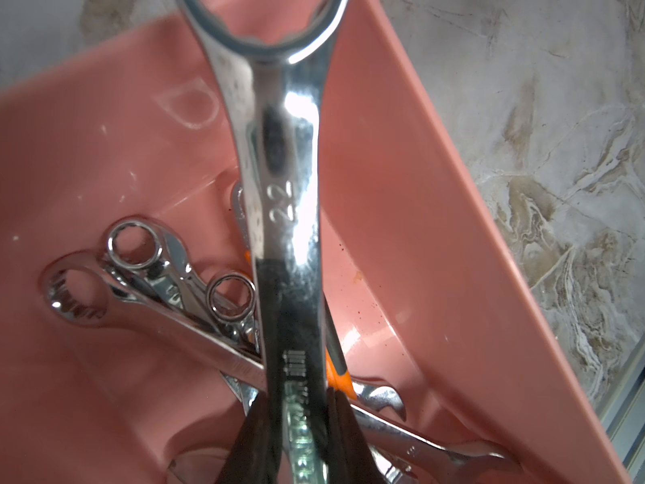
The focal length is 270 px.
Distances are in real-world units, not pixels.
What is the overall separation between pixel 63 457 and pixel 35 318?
52 millimetres

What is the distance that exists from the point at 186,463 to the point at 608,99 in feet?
1.227

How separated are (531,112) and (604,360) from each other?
0.186 meters

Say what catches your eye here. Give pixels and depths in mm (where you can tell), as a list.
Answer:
- wrench (286, 176)
- loose wrenches (153, 293): 114 mm

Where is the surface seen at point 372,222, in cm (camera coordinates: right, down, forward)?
(2.2, -0.8, 12.4)

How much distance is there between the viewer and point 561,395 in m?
0.094

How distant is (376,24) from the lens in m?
0.074

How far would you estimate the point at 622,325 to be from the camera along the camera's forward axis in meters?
0.234

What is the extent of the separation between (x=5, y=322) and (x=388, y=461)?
0.569 feet

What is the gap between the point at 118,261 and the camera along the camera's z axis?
0.106 meters

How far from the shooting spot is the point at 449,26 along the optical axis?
0.193m

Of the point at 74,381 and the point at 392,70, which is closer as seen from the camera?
the point at 392,70

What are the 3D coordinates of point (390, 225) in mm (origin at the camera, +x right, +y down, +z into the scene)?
(28, -6, 115)

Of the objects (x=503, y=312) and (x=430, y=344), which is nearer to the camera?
(x=503, y=312)

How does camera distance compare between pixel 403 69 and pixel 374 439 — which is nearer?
pixel 403 69

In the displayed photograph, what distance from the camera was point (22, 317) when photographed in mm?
95

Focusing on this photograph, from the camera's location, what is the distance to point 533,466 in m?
0.128

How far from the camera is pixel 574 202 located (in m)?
0.223
